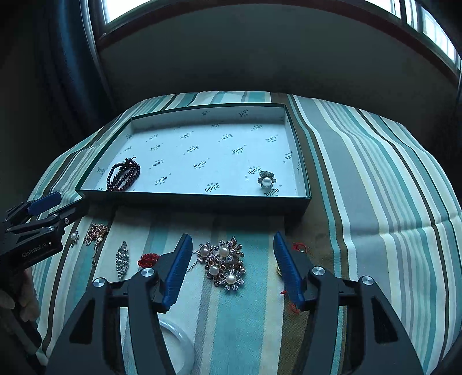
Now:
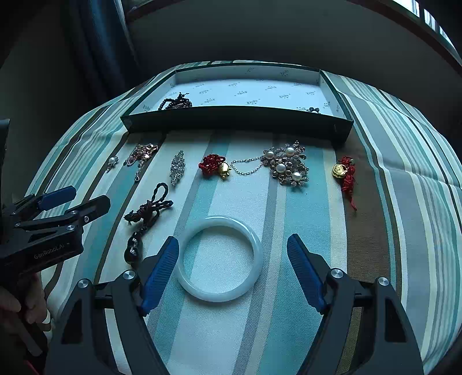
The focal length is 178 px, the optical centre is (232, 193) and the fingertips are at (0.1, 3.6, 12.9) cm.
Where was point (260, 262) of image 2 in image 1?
[192, 361]
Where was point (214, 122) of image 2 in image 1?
[156, 201]
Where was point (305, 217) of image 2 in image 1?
[237, 323]
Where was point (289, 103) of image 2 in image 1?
[240, 163]
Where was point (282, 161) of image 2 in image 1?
[216, 262]
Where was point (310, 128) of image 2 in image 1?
[257, 208]
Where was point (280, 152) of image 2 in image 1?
[215, 250]
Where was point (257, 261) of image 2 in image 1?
[188, 360]
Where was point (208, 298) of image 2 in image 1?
out of view
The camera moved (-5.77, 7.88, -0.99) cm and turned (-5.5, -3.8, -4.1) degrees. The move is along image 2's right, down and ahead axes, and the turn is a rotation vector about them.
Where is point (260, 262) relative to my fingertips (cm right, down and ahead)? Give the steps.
In image 1: (192, 361)
Lens distortion: too large to triangulate
Depth ≈ 12.2 cm
Right of the camera ≈ 2.0 cm
Down from the camera ≈ 5.0 cm
From the fingertips = (right, down, depth) - fingertips = (2.0, 5.0, 12.2) - (0.1, 3.6, 12.9) = (1.9, 1.4, -0.7) cm
Between the fingers? maybe
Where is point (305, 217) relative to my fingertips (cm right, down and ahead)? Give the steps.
In image 1: (237, 323)
Lens distortion: too large to triangulate
Depth ≈ 14.4 cm
Right of the camera ≈ 6.3 cm
Down from the camera ≈ 2.0 cm
From the fingertips = (right, down, depth) - fingertips = (6.3, 2.0, 14.4) - (0.1, 3.6, 12.9) = (6.2, -1.6, 1.5) cm
Between the fingers? no
